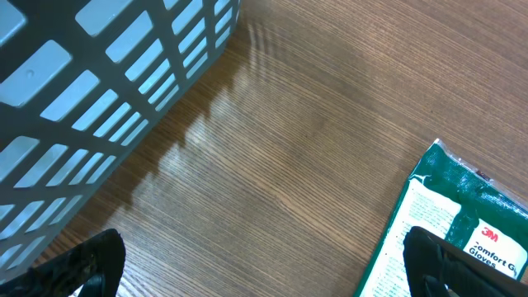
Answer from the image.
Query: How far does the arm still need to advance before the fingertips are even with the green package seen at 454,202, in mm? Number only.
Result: 137
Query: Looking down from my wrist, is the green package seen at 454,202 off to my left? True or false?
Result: false
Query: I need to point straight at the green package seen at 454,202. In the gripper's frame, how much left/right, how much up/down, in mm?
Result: right: 183 and down: 87
